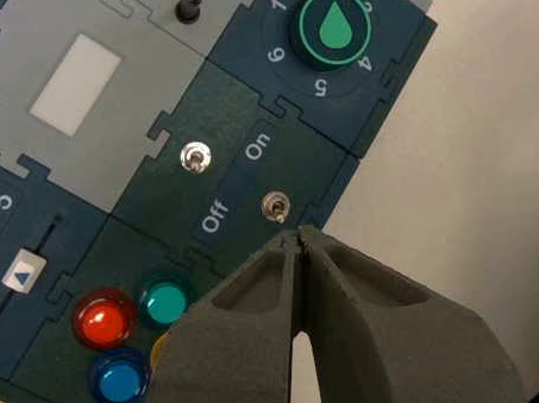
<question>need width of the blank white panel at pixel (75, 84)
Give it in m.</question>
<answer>Approximately 0.025 m.</answer>
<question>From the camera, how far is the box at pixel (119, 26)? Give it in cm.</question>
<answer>About 27.0 cm.</answer>
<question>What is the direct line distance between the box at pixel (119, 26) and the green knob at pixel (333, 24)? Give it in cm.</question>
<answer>Straight line: 11.3 cm.</answer>
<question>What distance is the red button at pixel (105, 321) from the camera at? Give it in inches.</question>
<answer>The red button at pixel (105, 321) sits about 10.3 in away.</answer>
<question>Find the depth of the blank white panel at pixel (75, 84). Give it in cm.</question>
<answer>Somewhere near 26.5 cm.</answer>
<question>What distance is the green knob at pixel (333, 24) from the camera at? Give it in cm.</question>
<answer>It's about 27.7 cm away.</answer>
